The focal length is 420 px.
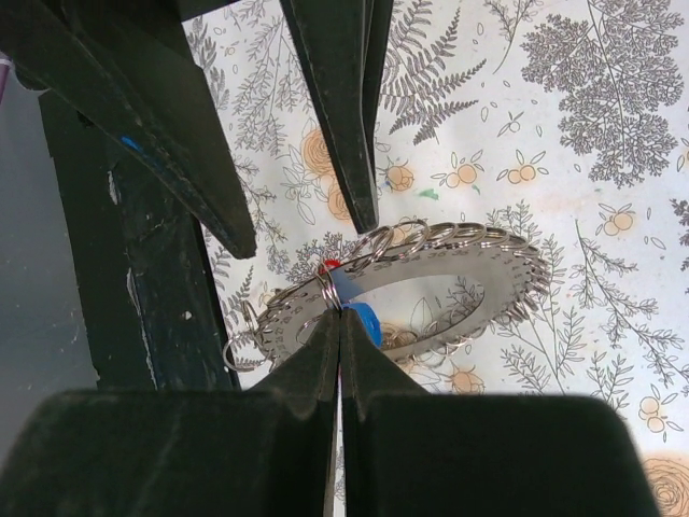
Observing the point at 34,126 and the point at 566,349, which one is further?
the point at 34,126

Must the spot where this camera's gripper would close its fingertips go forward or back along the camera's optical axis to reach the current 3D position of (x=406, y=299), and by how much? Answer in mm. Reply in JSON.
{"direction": "forward", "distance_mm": 128}

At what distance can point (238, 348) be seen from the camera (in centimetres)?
30.7

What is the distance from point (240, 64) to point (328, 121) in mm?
275

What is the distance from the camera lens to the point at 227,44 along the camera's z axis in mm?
336

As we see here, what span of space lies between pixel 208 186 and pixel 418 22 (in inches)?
9.84

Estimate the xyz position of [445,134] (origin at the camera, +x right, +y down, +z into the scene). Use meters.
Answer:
(0.067, -0.086, 0.281)

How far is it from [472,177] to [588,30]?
0.377ft

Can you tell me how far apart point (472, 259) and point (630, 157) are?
0.157 m

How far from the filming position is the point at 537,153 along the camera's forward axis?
264 mm

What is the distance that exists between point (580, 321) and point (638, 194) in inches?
3.23

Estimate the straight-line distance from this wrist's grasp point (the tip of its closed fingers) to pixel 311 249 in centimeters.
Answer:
15.4

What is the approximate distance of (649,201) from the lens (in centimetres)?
24.4

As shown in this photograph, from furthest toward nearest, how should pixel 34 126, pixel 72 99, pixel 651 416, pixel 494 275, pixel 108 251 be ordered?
pixel 34 126 → pixel 108 251 → pixel 651 416 → pixel 494 275 → pixel 72 99

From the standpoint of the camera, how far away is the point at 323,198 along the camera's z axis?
30.0 centimetres

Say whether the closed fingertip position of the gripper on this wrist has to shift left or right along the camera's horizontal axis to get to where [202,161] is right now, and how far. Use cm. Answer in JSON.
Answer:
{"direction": "left", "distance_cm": 3.6}

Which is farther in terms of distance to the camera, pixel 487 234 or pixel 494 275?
pixel 494 275

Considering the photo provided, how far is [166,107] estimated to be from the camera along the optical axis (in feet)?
0.332

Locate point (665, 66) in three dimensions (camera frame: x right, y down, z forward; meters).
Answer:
(0.190, -0.117, 0.248)

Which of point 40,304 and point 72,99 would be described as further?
point 40,304

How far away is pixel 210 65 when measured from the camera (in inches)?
13.34

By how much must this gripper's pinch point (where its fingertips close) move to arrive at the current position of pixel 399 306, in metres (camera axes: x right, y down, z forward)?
(0.037, 0.009, 0.129)

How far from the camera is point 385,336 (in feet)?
0.913

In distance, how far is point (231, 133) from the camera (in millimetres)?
327

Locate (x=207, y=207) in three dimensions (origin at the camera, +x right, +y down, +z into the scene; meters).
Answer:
(-0.037, -0.015, 0.114)

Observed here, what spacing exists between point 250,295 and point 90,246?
0.157 meters

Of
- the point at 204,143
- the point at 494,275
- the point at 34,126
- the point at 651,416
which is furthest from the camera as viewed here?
the point at 34,126
